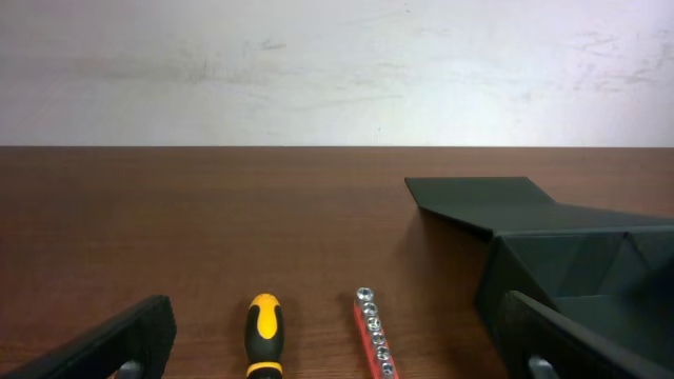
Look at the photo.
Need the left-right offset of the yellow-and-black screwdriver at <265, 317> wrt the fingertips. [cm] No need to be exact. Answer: 6 cm left
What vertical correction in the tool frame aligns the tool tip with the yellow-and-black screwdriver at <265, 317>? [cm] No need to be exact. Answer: 13 cm down
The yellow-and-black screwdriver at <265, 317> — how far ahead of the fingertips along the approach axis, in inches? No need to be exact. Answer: 5 in
